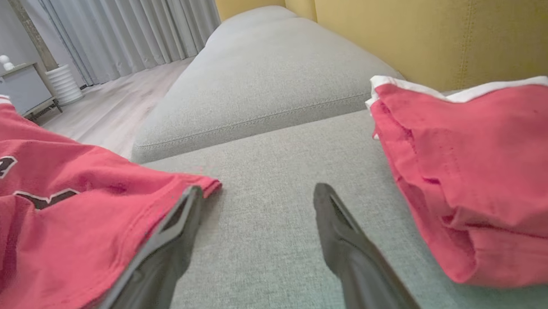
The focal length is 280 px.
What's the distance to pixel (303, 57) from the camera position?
approximately 0.631 metres
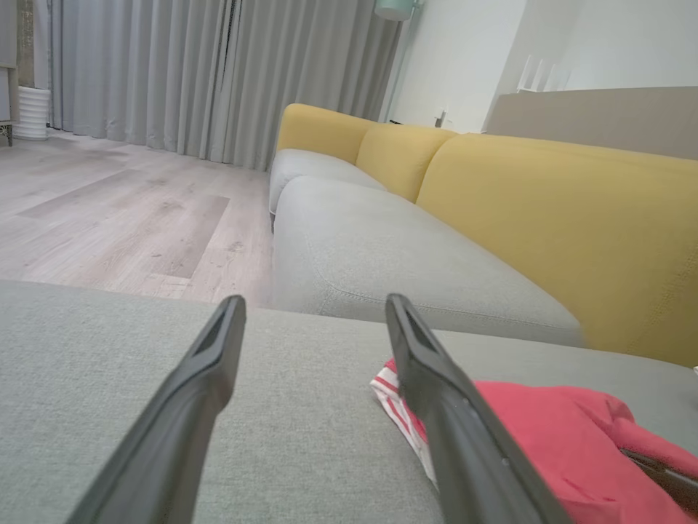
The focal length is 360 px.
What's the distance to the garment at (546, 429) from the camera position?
approximately 0.237 metres
